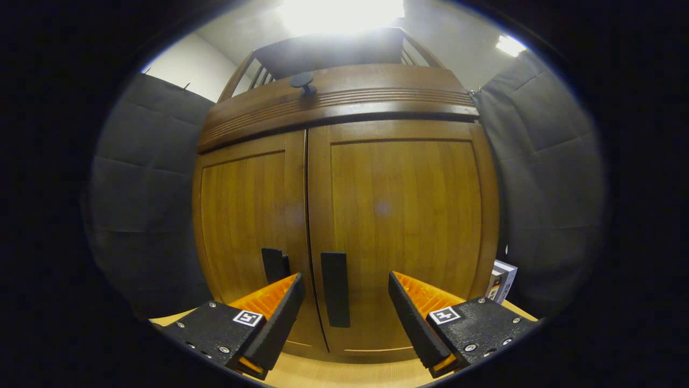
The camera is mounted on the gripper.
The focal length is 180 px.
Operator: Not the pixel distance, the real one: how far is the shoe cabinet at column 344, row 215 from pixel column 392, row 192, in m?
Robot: 0.068 meters
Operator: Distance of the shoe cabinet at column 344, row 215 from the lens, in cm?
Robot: 21.9 centimeters
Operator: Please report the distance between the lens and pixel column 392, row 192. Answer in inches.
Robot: 8.3 inches
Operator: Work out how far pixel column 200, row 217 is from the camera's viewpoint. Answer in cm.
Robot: 25.1 centimeters
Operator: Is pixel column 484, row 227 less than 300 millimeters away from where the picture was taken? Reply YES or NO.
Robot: YES
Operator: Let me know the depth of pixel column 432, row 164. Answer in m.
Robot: 0.206 meters
